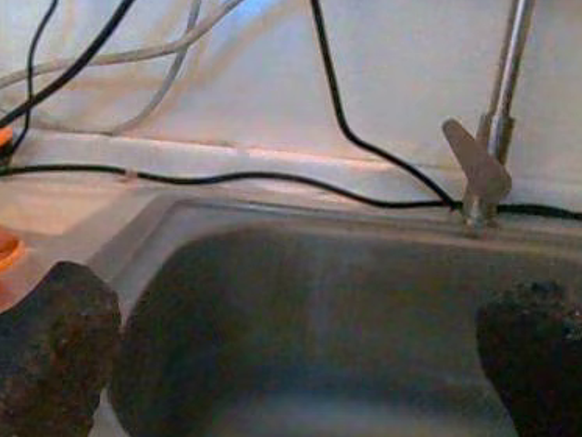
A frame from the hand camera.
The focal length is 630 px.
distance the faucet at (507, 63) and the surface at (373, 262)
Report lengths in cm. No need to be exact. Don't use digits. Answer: Eighteen centimetres.
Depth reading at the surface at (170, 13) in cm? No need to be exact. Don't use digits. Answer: Fifty-one centimetres.
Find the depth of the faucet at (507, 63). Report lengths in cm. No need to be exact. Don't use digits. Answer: Forty-nine centimetres.
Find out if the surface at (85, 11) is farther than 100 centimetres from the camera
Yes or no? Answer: No.
